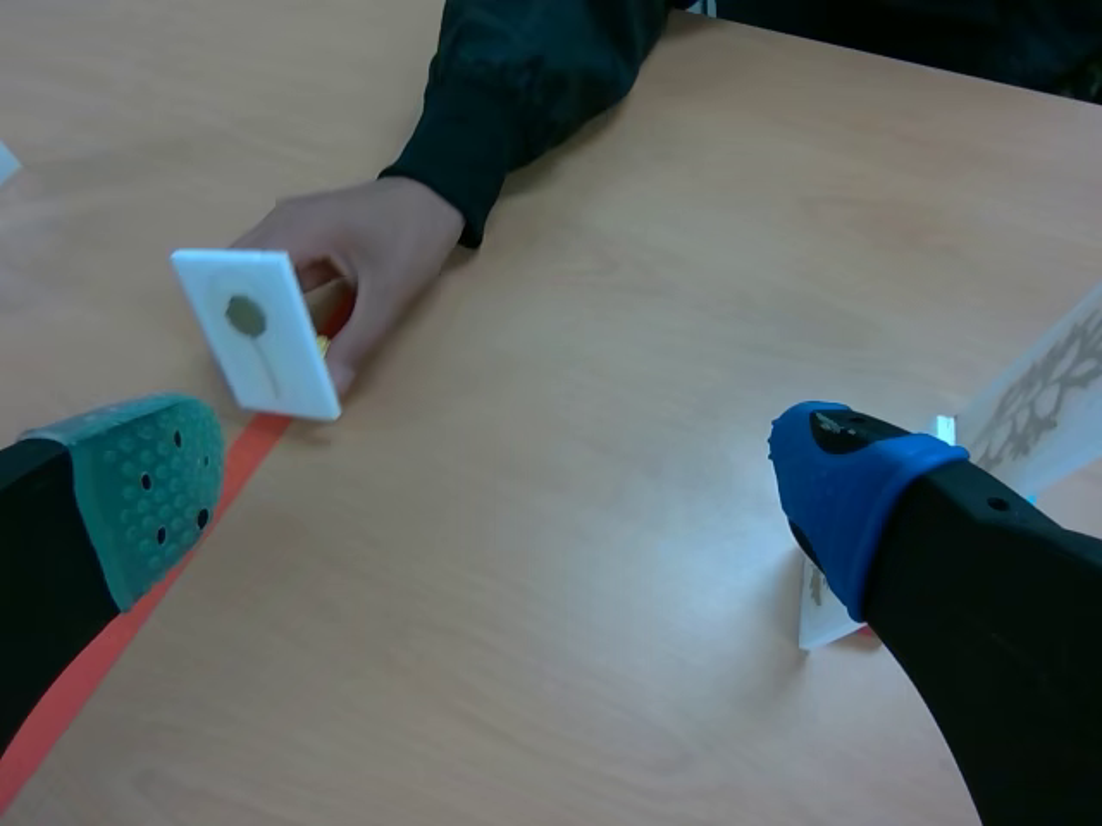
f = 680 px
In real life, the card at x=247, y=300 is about 3 inches long.
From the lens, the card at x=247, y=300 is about 12 inches away.
